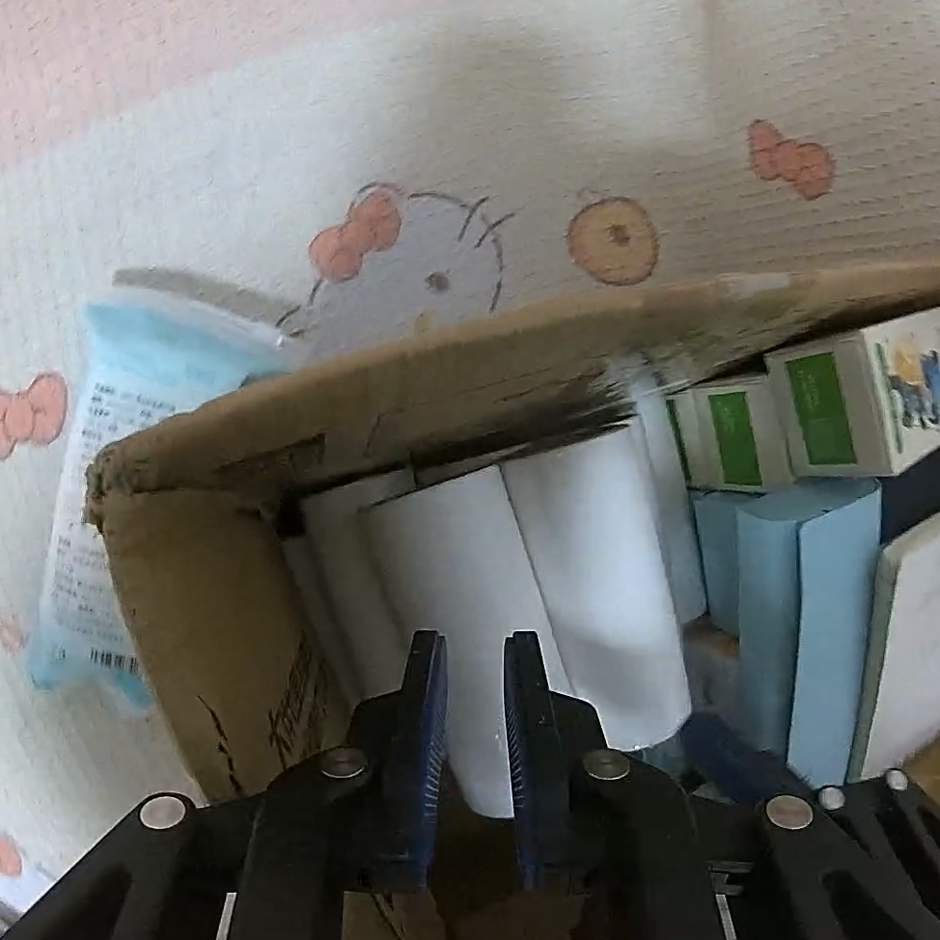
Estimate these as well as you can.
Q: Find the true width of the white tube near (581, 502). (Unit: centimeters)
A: 3.7 cm.
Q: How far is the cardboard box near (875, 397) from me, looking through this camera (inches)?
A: 6.1 in.
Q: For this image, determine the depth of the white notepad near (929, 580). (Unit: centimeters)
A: 17.8 cm.
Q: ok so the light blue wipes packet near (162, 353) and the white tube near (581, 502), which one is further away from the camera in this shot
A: The light blue wipes packet.
